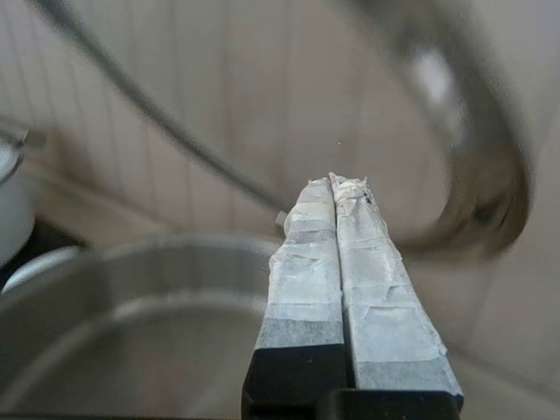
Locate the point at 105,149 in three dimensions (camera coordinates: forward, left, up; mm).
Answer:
(620, 267, 92)

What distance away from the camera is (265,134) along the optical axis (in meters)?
0.425

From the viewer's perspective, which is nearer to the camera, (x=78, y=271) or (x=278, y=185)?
(x=78, y=271)

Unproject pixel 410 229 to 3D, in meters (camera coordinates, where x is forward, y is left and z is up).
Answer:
(0.364, -0.121, -0.018)

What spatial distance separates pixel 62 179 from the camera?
2.368 feet

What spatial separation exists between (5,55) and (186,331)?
23.19 inches

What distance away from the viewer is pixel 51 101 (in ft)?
2.149

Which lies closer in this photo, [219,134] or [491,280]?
[491,280]

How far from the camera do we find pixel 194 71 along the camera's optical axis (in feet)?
1.470

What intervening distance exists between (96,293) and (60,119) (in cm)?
39.5

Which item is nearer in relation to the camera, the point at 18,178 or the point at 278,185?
the point at 278,185

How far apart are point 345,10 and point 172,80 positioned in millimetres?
234

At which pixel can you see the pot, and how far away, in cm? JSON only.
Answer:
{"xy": [87, 308], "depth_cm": 38.8}

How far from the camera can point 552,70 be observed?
254mm

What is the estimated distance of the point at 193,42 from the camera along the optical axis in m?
0.433

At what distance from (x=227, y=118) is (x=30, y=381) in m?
0.309

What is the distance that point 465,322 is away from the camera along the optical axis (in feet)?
1.215

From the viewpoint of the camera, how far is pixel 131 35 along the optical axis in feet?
1.584
